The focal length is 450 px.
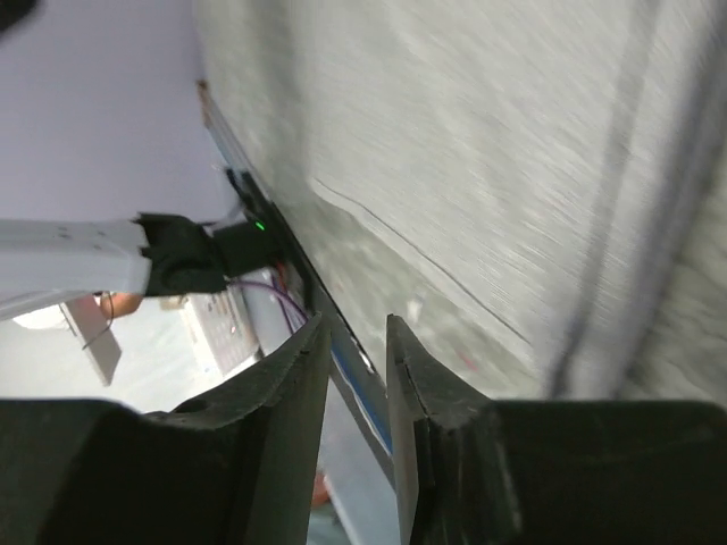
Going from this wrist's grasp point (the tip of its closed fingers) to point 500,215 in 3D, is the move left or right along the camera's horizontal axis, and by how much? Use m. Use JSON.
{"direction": "right", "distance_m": 0.055}

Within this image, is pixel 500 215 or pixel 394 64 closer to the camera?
pixel 500 215

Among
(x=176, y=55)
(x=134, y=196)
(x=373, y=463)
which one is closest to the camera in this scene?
(x=373, y=463)

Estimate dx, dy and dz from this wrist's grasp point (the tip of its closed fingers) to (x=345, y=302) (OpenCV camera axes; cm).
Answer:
(-1.8, 1.0, 24.1)

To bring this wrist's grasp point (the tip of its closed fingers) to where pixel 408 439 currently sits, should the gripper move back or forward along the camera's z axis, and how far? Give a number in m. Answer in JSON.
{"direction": "back", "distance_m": 0.083}

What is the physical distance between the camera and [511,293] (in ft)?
0.61

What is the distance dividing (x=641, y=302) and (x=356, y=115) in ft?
0.59

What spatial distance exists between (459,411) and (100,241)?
1.438ft

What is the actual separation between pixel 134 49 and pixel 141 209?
26.5 cm

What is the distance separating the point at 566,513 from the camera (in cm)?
2.9

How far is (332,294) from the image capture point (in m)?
0.42

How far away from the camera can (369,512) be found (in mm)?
562

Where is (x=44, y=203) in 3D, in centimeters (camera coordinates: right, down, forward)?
(-48.5, -9.8, 65.5)

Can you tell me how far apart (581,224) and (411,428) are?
11.0 cm

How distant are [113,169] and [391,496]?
60.7 centimetres

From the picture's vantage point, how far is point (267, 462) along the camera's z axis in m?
0.07

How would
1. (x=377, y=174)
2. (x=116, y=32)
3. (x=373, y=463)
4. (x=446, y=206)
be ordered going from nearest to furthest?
(x=446, y=206) → (x=377, y=174) → (x=373, y=463) → (x=116, y=32)

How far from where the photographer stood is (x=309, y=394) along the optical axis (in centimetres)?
10.9

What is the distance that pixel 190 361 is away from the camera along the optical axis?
2.62 metres

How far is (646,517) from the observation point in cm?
2.9

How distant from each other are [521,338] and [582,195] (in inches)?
2.86

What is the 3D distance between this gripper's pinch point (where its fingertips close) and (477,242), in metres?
0.07

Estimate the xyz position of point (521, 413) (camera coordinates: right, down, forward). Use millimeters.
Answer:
(11, 11, 33)

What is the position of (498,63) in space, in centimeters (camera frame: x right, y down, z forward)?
(4.3, -7.0, 15.0)

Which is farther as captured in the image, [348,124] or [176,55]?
[176,55]

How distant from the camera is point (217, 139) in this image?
0.67 m

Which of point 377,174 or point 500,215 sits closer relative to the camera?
point 500,215
